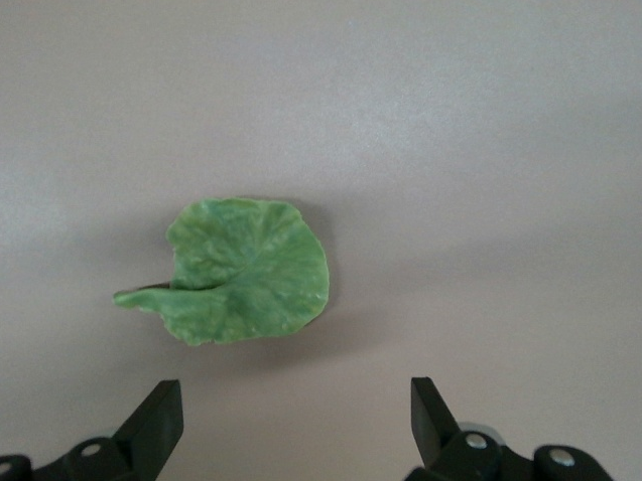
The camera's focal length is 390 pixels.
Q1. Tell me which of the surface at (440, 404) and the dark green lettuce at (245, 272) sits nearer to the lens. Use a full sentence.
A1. Out of the surface at (440, 404) and the dark green lettuce at (245, 272), closest to the camera is the surface at (440, 404).

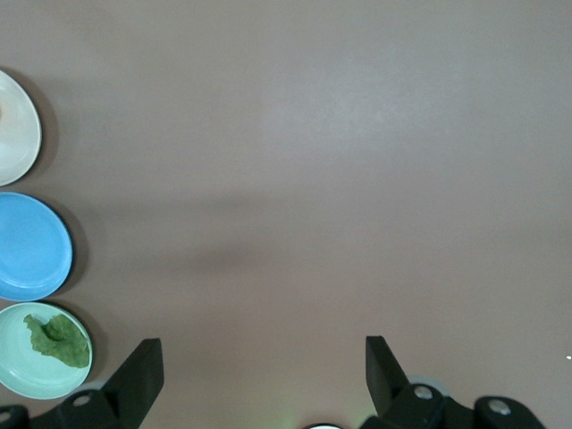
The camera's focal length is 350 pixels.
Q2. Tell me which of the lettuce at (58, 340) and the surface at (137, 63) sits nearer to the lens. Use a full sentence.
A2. Out of the lettuce at (58, 340) and the surface at (137, 63), closest to the camera is the surface at (137, 63).

